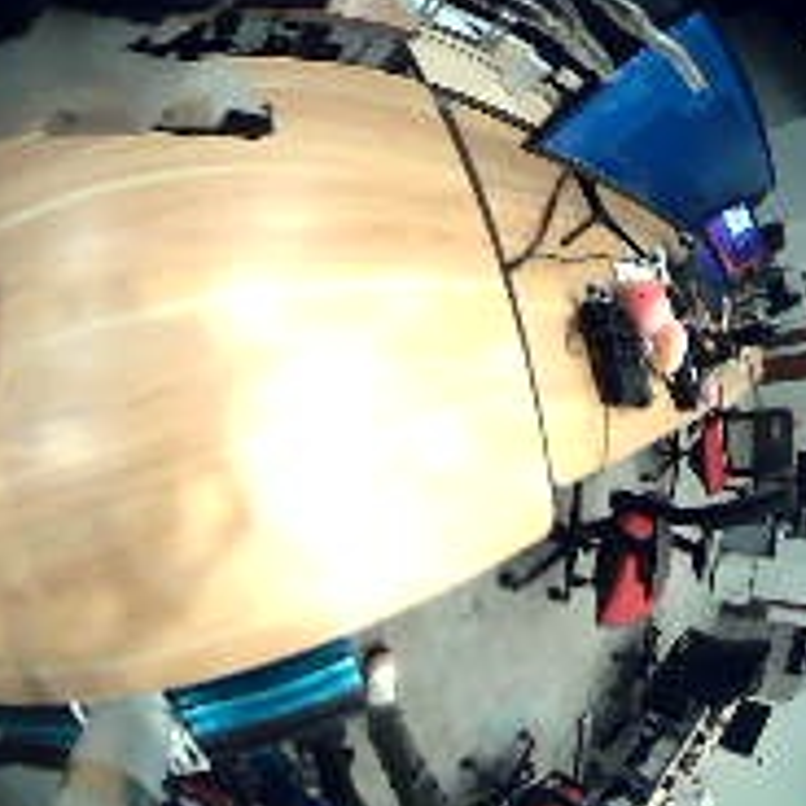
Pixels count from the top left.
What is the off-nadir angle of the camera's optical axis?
Around 26 deg.
